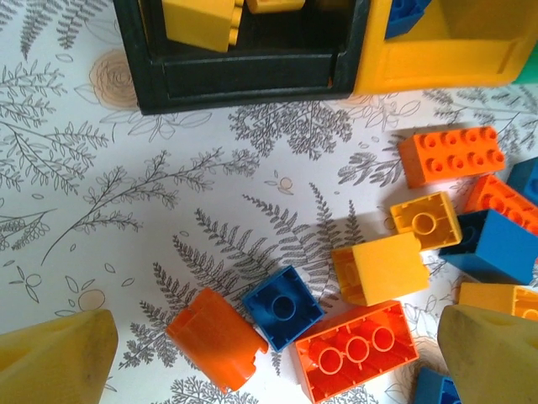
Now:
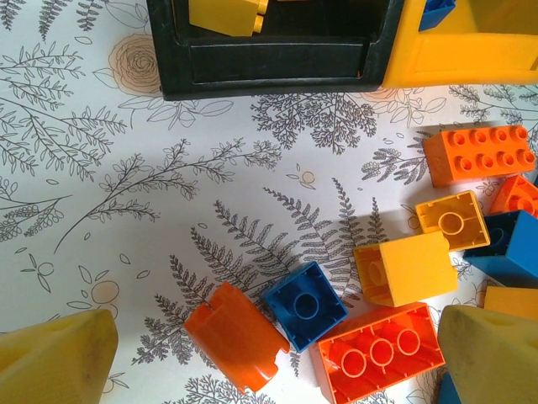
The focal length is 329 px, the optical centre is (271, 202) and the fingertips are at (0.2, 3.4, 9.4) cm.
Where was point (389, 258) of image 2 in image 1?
[361, 259]
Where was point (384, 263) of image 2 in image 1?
[357, 265]
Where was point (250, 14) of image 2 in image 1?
[225, 27]
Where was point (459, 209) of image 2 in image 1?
[433, 209]
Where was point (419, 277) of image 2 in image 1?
[391, 276]
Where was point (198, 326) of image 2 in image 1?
[180, 329]
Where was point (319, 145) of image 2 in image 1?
[296, 151]
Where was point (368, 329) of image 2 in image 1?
[344, 328]
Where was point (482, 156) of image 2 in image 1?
[453, 158]
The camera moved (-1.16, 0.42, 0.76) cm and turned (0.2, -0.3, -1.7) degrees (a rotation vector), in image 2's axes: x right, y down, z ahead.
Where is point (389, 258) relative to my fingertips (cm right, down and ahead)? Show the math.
Same point in image 1: (361, 259)
Lens distortion: small
Corrected for the turn = (361, 259) rotated by (-0.2, 0.3, 1.7) degrees = (361, 263)
Disparity in x = 361 − 389 = -28 px
Pixels from centre = 361 − 271 = 90 px
Depth = (focal length × move right − pixels from centre × move ahead) ÷ disparity = (329 × (-1.16) − 90 × 0.76) ÷ (-28) = (-381.64 − 68.4) ÷ (-28) = -450.04 ÷ (-28) = 16.1 cm
Right of the camera = (x − centre x) × depth ÷ focal length = (389 − 271) × 16.1 ÷ 329 = 5.8 cm
Down from the camera = (y − centre y) × depth ÷ focal length = (258 − 202) × 16.1 ÷ 329 = 2.7 cm
Offset = (right, down, depth) − fingertips = (5.8, 2.7, 16.1) − (0.2, 3.4, 9.4) = (5.6, -0.7, 6.7) cm
Would the fingertips close on that exact spot? no
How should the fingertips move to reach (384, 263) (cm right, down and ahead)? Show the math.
Same point in image 1: (357, 265)
Lens distortion: small
Corrected for the turn = (357, 265) rotated by (-0.2, 0.3, 1.7) degrees = (357, 269)
Disparity in x = 357 − 384 = -27 px
Pixels from centre = 357 − 271 = 86 px
Depth = (focal length × move right − pixels from centre × move ahead) ÷ disparity = (329 × (-1.16) − 86 × 0.76) ÷ (-27) = (-381.64 − 65.36) ÷ (-27) = -447 ÷ (-27) = 16.6 cm
Right of the camera = (x − centre x) × depth ÷ focal length = (384 − 271) × 16.6 ÷ 329 = 5.7 cm
Down from the camera = (y − centre y) × depth ÷ focal length = (263 − 202) × 16.6 ÷ 329 = 3.1 cm
Offset = (right, down, depth) − fingertips = (5.7, 3.1, 16.6) − (0.2, 3.4, 9.4) = (5.5, -0.3, 7.2) cm
Would the fingertips close on that exact spot? no
